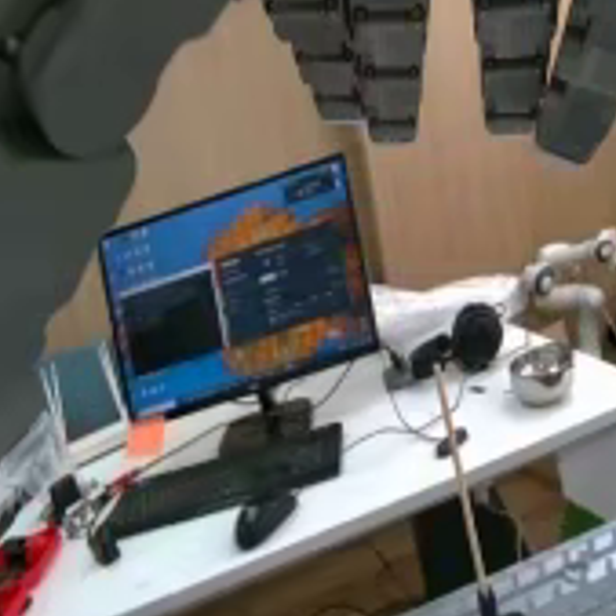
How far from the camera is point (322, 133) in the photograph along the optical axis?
273.0cm

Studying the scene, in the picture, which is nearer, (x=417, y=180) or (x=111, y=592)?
(x=111, y=592)

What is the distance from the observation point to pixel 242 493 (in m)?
0.854

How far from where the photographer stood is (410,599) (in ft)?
5.476

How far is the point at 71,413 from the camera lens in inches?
96.61

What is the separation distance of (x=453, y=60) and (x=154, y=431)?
7.125ft

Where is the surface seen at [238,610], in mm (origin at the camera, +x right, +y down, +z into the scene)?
(-268, 889, 1959)

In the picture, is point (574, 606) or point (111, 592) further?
point (111, 592)

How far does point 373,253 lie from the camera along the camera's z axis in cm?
270.8

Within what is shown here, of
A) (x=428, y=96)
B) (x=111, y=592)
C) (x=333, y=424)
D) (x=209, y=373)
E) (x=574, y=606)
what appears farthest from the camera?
(x=428, y=96)

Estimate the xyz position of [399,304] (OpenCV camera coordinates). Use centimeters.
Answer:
(20.2, -0.6, 109.6)

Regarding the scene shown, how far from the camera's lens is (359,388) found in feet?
3.799

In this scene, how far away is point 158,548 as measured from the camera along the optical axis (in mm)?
809

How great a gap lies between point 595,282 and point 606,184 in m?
0.435

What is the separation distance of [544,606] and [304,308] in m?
0.722

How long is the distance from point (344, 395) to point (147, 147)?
76.40 inches

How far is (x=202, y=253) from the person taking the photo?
1076 millimetres

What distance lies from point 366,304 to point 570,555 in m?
0.656

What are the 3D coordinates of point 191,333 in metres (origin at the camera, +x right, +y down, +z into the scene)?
(-0.244, 0.041, 1.078)

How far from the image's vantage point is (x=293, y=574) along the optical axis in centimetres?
205.5

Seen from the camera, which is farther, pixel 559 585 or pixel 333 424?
pixel 333 424

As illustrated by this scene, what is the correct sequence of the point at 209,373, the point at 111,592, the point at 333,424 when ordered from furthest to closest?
the point at 209,373
the point at 333,424
the point at 111,592

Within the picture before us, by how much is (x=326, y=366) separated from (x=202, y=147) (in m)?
1.889
